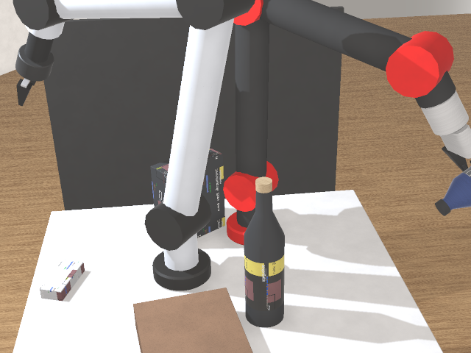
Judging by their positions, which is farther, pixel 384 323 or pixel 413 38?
pixel 384 323

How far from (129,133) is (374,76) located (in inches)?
117.67

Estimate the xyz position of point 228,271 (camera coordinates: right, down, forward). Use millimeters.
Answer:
(-15, 208, 1471)

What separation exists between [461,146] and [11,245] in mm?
2107

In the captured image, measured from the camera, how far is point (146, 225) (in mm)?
1384

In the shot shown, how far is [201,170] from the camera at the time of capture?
1.30 meters

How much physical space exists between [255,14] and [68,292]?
689 millimetres

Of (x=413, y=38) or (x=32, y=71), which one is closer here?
(x=413, y=38)

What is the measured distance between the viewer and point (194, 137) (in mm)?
1247

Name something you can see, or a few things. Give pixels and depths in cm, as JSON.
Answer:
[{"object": "bottle", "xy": [264, 261], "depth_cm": 123.3}]

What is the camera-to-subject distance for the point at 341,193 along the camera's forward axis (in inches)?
69.83

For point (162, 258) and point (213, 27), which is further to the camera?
point (162, 258)

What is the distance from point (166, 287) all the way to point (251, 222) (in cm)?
29.2

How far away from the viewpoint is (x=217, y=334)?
120.4 centimetres

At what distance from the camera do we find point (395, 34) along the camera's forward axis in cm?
118.0

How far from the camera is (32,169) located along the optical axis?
342.5 centimetres

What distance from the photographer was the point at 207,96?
1.20 meters

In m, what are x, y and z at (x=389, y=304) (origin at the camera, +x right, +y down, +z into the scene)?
(0.310, 0.258, 1.356)
